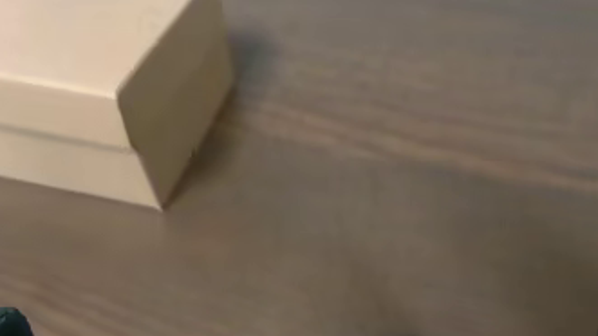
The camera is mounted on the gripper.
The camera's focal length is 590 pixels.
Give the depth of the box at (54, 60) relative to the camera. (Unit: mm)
About 328 mm.
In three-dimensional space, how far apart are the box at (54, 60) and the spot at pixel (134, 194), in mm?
About 96 mm.
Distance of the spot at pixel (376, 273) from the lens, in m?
About 0.341 m.
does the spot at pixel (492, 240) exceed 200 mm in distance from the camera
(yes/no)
Yes.
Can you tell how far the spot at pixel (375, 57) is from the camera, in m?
About 0.473 m.
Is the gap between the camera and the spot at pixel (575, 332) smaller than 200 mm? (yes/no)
No.
